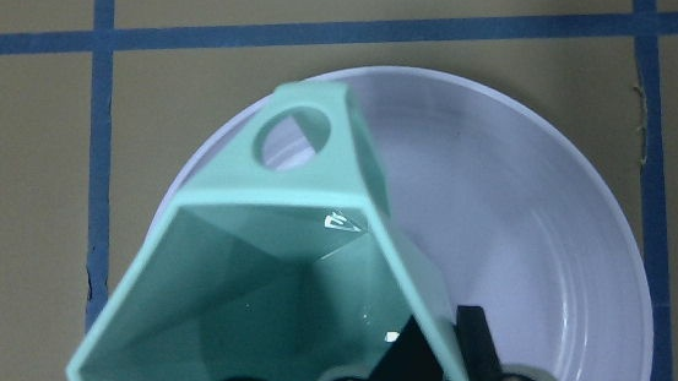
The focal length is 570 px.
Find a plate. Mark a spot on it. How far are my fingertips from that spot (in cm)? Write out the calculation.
Where the fingertips would meet: at (439, 342), depth ≈ 16.0 cm
Plate: at (524, 230), depth ≈ 23.3 cm
Forward = object depth - fingertip depth = 23.3 - 16.0 = 7.3 cm
Right of the fingertips ≈ 4.0 cm
Down from the fingertips ≈ -1.9 cm
Straight-line distance = sqrt(forward^2 + right^2 + down^2) = sqrt(7.3^2 + 4.0^2 + (-1.9)^2) = 8.5 cm
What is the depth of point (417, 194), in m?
0.24
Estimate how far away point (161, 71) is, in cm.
25.7
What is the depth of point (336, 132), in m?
0.17
